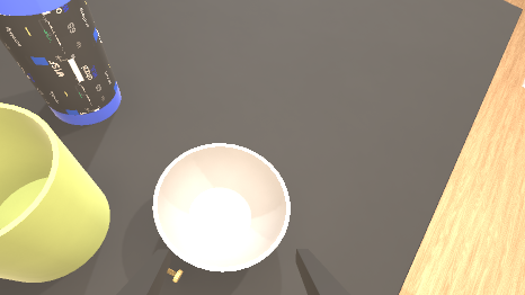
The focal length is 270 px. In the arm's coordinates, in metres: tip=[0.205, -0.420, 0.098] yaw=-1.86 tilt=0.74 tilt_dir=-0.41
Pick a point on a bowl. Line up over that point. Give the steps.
Bowl: at (221, 207)
Where the gripper would land if lowered vertically: (225, 269)
Gap right in the picture ≈ -0.001 m
Gap up in the picture ≈ 0.057 m
Picture right, in the arm's axes = (cos(yaw), sin(yaw)) = (cos(-1.86), sin(-1.86)) = (-0.285, -0.958)
Picture up, in the arm's axes = (-sin(yaw), cos(yaw)) = (0.958, -0.285)
Move = gap right * picture right + gap up * picture up = -0.001 * (-0.285, -0.958) + 0.057 * (0.958, -0.285) = (0.055, -0.015) m
Target = tip + move = (0.205, -0.420) + (0.055, -0.015) = (0.260, -0.435) m
Distance to move = sqrt(0.055^2 + (-0.015)^2) = 0.057 m
Lined up before the move (within 0.02 m)? 0.057 >= 0.02, so no
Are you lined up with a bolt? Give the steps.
Bolt: at (175, 275)
Where the gripper would land if lowered vertically: (225, 269)
Gap right in the picture ≈ -0.035 m
Gap up in the picture ≈ 0.000 m
Picture right, in the arm's axes = (cos(yaw), sin(yaw)) = (cos(-1.86), sin(-1.86)) = (-0.285, -0.958)
Picture up, in the arm's axes = (-sin(yaw), cos(yaw)) = (0.958, -0.285)
Move = gap right * picture right + gap up * picture up = -0.035 * (-0.285, -0.958) + 0.000 * (0.958, -0.285) = (0.010, 0.034) m
Target = tip + move = (0.205, -0.420) + (0.010, 0.034) = (0.215, -0.386) m
Distance to move = sqrt(0.010^2 + 0.034^2) = 0.035 m
Lined up (within 0.02 m)? 0.035 >= 0.02, so no
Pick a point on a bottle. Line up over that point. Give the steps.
Bottle: at (47, 35)
Where the gripper would land if lowered vertically: (225, 269)
Gap right in the picture ≈ -0.127 m
Gap up in the picture ≈ 0.143 m
Picture right, in the arm's axes = (cos(yaw), sin(yaw)) = (cos(-1.86), sin(-1.86)) = (-0.285, -0.958)
Picture up, in the arm's axes = (-sin(yaw), cos(yaw)) = (0.958, -0.285)
Move = gap right * picture right + gap up * picture up = -0.127 * (-0.285, -0.958) + 0.143 * (0.958, -0.285) = (0.173, 0.081) m
Target = tip + move = (0.205, -0.420) + (0.173, 0.081) = (0.378, -0.339) m
Distance to move = sqrt(0.173^2 + 0.081^2) = 0.191 m
Lined up before the move (within 0.02 m)? 0.191 >= 0.02, so no
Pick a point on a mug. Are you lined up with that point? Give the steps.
Mug: at (2, 187)
Where the gripper would land if lowered vertically: (225, 269)
Gap right in the picture ≈ -0.173 m
Gap up in the picture ≈ 0.063 m
Picture right, in the arm's axes = (cos(yaw), sin(yaw)) = (cos(-1.86), sin(-1.86)) = (-0.285, -0.958)
Picture up, in the arm's axes = (-sin(yaw), cos(yaw)) = (0.958, -0.285)
Move = gap right * picture right + gap up * picture up = -0.173 * (-0.285, -0.958) + 0.063 * (0.958, -0.285) = (0.110, 0.148) m
Target = tip + move = (0.205, -0.420) + (0.110, 0.148) = (0.315, -0.272) m
Distance to move = sqrt(0.110^2 + 0.148^2) = 0.184 m
Lined up (within 0.02 m)? 0.184 >= 0.02, so no
